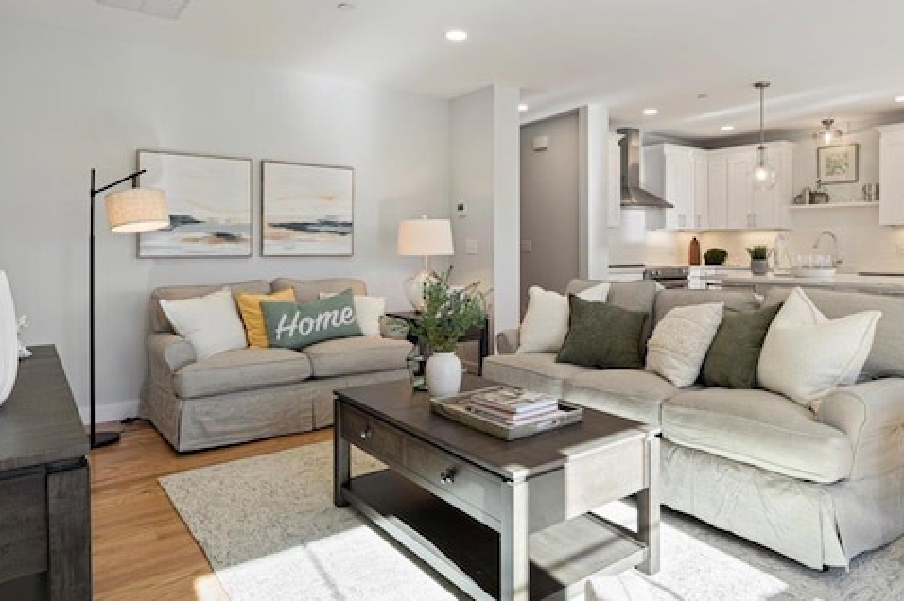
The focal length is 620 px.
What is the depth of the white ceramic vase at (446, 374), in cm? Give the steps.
Edge pixels: (443, 352), (443, 398)
Physical size ≈ 19.6 cm
Apparent size = 398 - 352 = 46 px
Distance = focal length * physical size / apparent size = 620 * 19.6 / 46 = 264.2 cm
